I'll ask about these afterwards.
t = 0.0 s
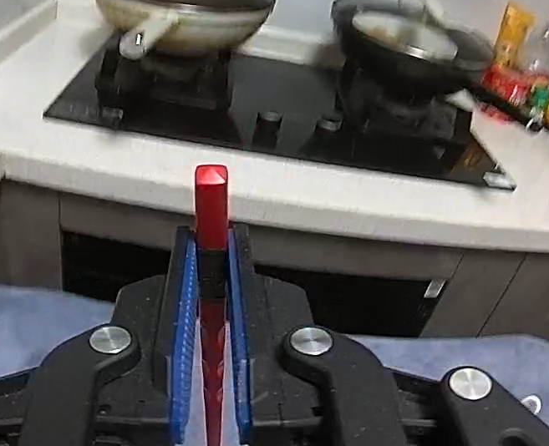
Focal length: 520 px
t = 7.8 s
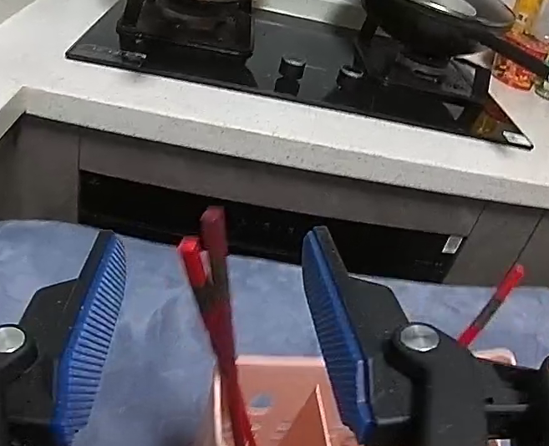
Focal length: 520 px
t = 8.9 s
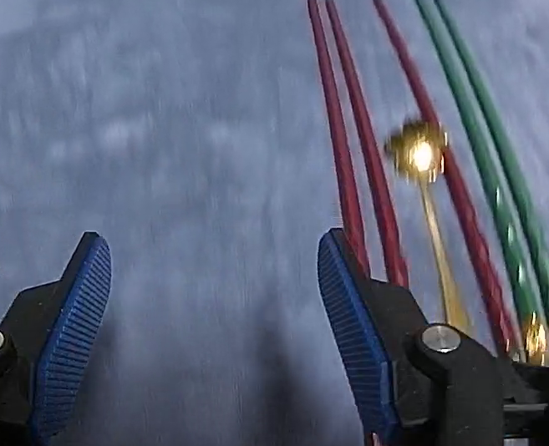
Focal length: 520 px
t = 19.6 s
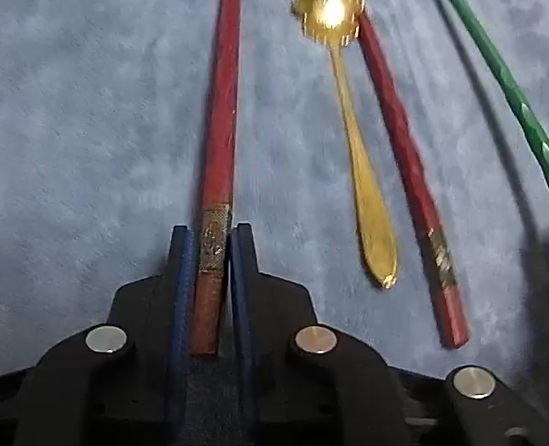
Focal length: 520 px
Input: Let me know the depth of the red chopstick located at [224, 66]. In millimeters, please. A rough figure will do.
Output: 170 mm
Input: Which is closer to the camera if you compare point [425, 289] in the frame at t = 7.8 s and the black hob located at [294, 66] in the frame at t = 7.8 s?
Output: point [425, 289] in the frame at t = 7.8 s
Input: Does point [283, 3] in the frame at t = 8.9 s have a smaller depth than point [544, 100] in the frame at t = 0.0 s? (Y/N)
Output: Y
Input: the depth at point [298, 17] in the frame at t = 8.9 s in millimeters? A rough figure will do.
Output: 258 mm
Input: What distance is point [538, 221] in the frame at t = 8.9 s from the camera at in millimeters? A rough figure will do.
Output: 218 mm
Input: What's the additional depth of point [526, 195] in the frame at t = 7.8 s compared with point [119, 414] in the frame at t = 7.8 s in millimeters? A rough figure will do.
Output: 350 mm
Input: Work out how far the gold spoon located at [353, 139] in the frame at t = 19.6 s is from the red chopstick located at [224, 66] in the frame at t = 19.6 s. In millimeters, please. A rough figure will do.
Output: 52 mm
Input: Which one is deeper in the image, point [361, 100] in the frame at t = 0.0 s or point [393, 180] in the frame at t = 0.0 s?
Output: point [361, 100] in the frame at t = 0.0 s
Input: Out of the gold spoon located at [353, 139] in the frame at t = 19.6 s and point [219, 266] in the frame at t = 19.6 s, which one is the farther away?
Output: the gold spoon located at [353, 139] in the frame at t = 19.6 s
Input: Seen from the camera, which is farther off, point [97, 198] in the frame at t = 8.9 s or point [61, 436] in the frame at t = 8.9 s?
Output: point [97, 198] in the frame at t = 8.9 s
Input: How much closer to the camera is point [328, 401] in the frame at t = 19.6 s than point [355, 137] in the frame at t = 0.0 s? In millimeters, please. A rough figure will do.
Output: 759 mm
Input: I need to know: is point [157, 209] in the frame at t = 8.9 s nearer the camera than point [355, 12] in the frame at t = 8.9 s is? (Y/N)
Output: Y
